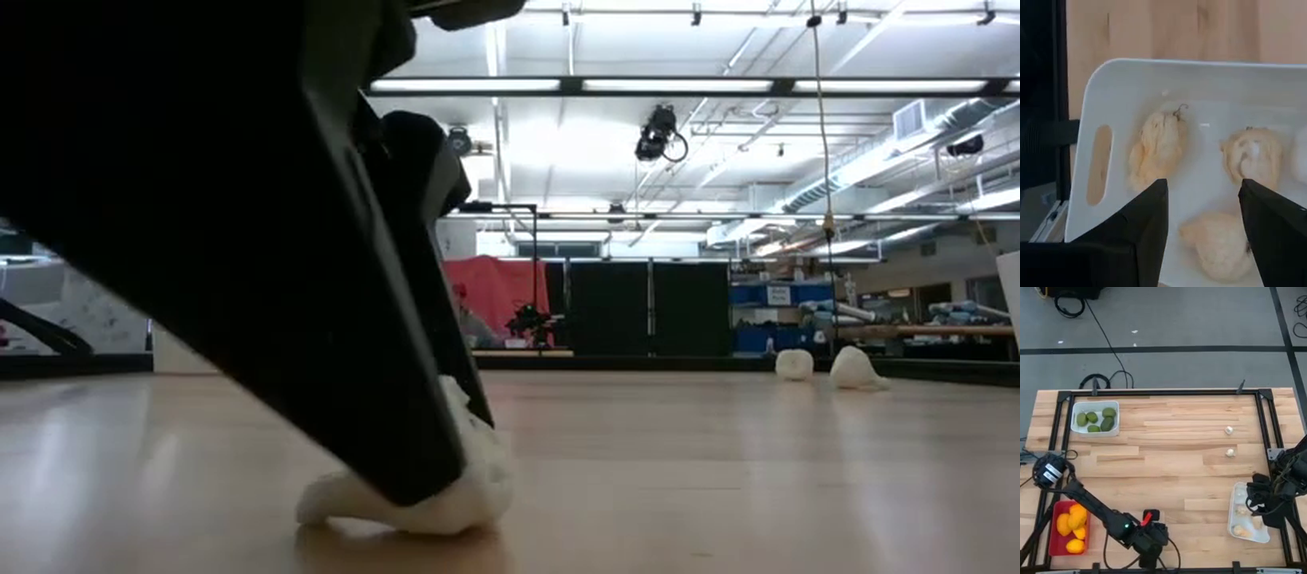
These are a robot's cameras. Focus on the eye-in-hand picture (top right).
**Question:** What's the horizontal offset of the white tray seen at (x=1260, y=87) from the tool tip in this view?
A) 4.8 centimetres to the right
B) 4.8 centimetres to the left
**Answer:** A

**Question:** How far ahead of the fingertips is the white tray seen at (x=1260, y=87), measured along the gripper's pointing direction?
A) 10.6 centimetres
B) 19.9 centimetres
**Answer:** A

